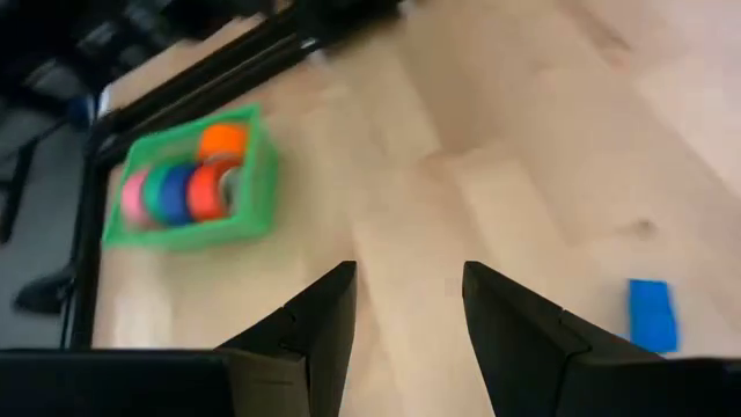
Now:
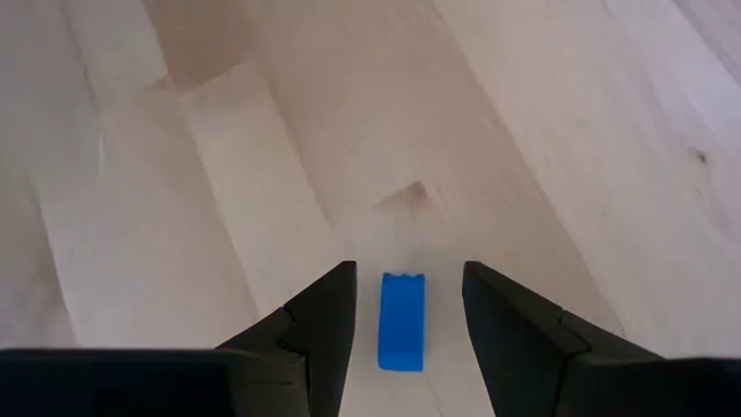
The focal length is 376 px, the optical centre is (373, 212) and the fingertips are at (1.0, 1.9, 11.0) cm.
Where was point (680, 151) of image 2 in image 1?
out of view
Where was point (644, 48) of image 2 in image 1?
out of view
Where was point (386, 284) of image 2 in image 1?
[633, 288]
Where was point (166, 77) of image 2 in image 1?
[439, 149]
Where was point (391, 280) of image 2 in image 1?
[638, 285]
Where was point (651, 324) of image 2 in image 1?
out of view
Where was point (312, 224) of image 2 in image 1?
[559, 248]
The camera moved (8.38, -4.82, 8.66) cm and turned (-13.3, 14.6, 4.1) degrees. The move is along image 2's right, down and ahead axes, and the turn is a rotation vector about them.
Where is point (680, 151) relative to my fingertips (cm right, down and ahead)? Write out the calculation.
Match in image 1: out of view, so can't triangulate
Depth ≈ 15.9 cm
Right of the camera = (x - centre x) · depth / focal length = (680 - 373) · 15.9 / 376 = 13.0 cm
Down from the camera = (y - centre y) · depth / focal length = (151 - 212) · 15.9 / 376 = -2.6 cm
From the fingertips = (right, down, depth) - fingertips = (13.0, -2.6, 15.9) - (1.0, 1.9, 11.0) = (12.0, -4.5, 4.9) cm
Between the fingers? no
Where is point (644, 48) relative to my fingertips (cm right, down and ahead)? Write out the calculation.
Match in image 1: out of view, so can't triangulate
Depth ≈ 16.8 cm
Right of the camera ≈ 12.3 cm
Down from the camera ≈ -7.5 cm
From the fingertips = (right, down, depth) - fingertips = (12.3, -7.5, 16.8) - (1.0, 1.9, 11.0) = (11.3, -9.4, 5.8) cm
Between the fingers? no
